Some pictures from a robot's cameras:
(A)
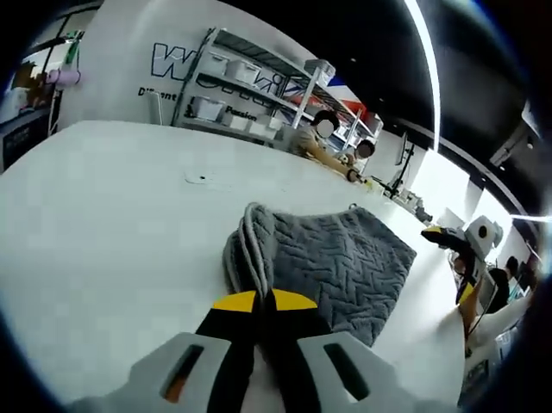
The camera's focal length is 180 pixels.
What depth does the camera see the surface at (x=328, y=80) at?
The surface at (x=328, y=80) sits about 230.2 centimetres away.

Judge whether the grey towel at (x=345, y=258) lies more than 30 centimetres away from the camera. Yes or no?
No

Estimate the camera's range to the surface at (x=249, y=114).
Looks like 262.4 centimetres.

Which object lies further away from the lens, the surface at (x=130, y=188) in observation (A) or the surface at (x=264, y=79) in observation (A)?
The surface at (x=264, y=79) in observation (A) is more distant.

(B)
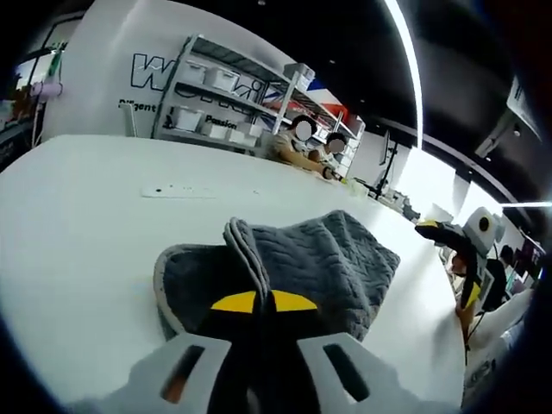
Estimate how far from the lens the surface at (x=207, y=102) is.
218.6 centimetres.

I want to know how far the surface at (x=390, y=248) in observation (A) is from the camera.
Close to 26.8 centimetres.

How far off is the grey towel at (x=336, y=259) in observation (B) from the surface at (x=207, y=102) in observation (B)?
I get 273.9 centimetres.

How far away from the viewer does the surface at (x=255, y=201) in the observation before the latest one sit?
Approximately 31.9 centimetres.

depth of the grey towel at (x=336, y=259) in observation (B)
Close to 18.7 centimetres.

